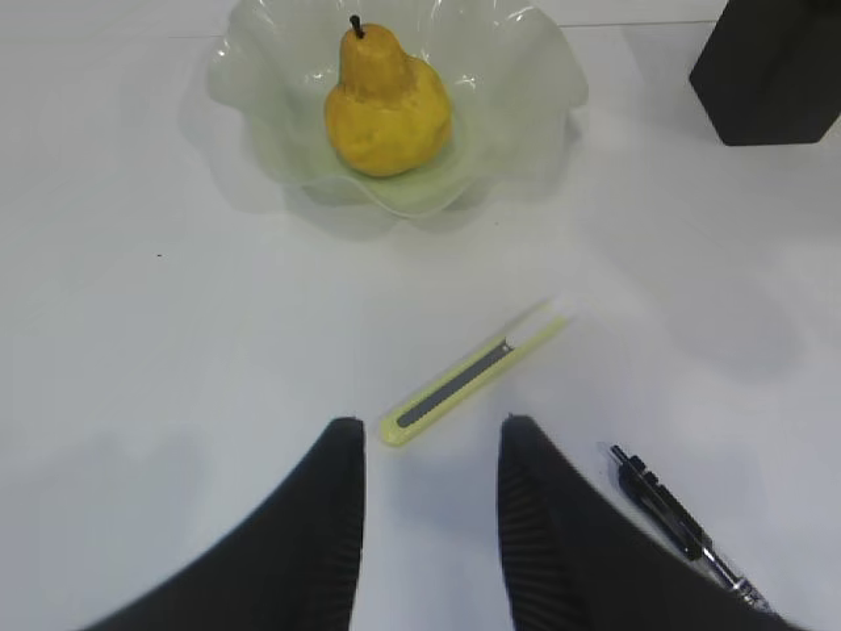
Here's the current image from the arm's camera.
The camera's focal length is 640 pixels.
Operator: The plate @ [539, 78] or the knife @ [475, 376]: which one is nearer the camera? Answer in JSON.
Robot: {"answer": "knife"}
Operator: Is the pear @ [384, 103]'s width under 4 cm? Answer in JSON.
Robot: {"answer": false}
Operator: Depth estimate for the pear @ [384, 103], please. [cm] Answer in JSON.
Robot: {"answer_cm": 35.3}
